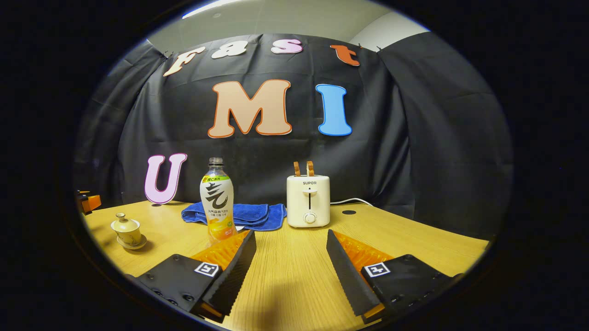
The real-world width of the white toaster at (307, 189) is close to 12.6 centimetres.
